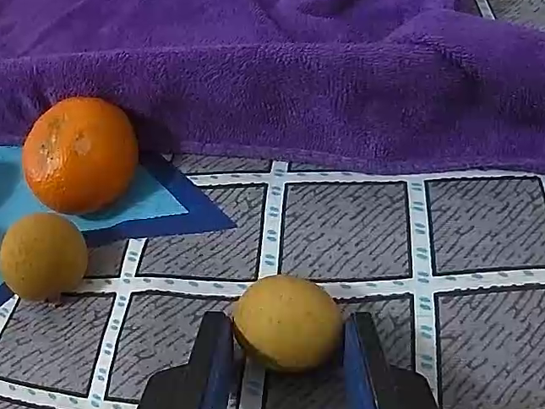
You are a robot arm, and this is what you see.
### After rotating the photo 90 degrees counterclockwise, is the dull yellow round fruit @ (x=288, y=324) higher or lower than the big orange @ (x=82, y=144)?
higher

### If the picture were rotated 90 degrees to the right, would the dull yellow round fruit @ (x=288, y=324) sit below or above the big orange @ (x=82, y=144)?
below

